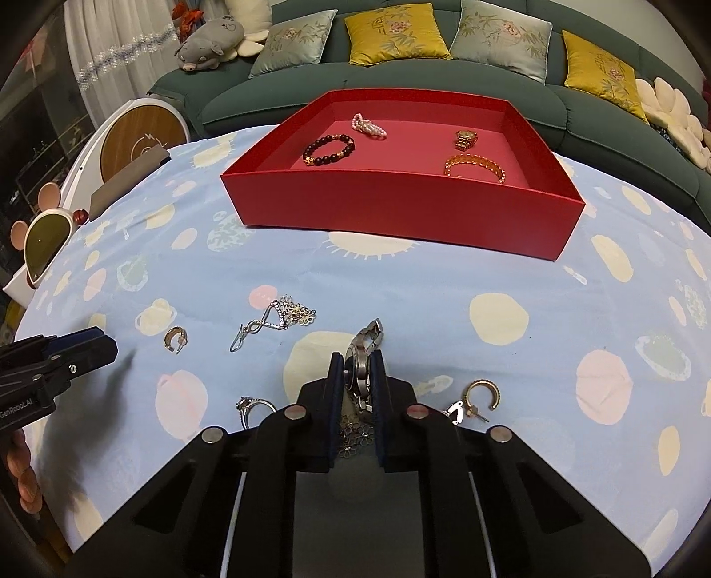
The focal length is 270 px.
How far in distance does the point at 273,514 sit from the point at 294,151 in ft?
0.96

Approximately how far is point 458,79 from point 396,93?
561 mm

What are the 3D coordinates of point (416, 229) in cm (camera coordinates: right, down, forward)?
(3.8, -3.7, 16.6)

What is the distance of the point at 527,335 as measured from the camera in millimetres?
124

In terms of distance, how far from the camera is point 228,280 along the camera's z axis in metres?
0.18

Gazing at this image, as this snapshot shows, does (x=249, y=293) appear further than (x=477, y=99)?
No

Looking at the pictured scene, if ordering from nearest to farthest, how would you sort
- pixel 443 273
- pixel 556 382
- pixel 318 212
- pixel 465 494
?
pixel 465 494, pixel 556 382, pixel 443 273, pixel 318 212

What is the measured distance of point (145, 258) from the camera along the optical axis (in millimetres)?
210

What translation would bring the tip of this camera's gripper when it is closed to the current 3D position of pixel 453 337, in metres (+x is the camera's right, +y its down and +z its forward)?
(0.048, -0.012, 0.002)

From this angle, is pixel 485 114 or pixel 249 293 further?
pixel 485 114

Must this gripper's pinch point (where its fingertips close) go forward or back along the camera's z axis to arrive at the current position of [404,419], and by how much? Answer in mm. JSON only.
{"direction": "back", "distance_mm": 54}

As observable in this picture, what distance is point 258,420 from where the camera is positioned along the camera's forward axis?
0.12 meters

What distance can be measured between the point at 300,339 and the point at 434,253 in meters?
0.10

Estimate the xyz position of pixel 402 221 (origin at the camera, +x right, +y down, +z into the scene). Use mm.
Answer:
(29, -41, 164)

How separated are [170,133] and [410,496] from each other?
136.0 centimetres

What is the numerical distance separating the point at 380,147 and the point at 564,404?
11.02 inches

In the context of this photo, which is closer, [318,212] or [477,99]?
[318,212]

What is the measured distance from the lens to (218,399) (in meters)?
0.12

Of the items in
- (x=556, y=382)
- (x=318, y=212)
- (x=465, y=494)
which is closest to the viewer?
(x=465, y=494)

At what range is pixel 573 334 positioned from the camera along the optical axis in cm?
11.8

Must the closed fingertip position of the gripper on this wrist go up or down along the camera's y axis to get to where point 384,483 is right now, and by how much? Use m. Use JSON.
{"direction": "down", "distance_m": 0.046}

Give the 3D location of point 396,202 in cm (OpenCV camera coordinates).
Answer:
(2.4, -5.0, 15.4)

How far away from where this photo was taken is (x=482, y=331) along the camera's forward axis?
0.13 meters

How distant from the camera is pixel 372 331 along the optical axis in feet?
0.45

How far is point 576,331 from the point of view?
4.67 inches

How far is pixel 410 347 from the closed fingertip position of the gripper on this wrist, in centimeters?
2.7

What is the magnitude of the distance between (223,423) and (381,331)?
0.315 feet
